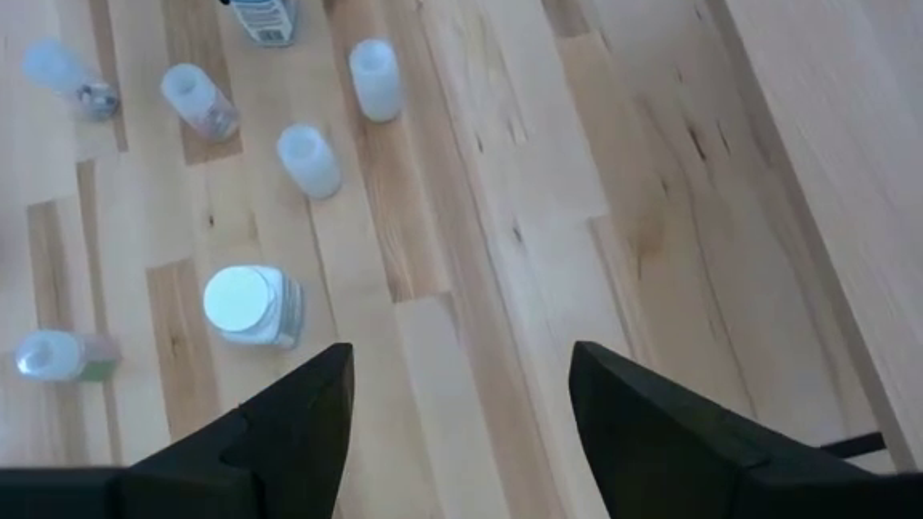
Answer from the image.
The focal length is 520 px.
answer left or right: which way must the white labelled bottle located at [305, 151] move to be horizontally centred in the image?
Options: right | left
=> right
Which direction in the image, down or up, should the white labelled bottle located at [305, 151] be moved toward the translucent bottle located at [52, 66]?
Options: down | up
=> up
Horizontal direction for moving the translucent bottle located at [52, 66] to the white labelled bottle located at [305, 151]? (left/right)
Options: left | right
=> right
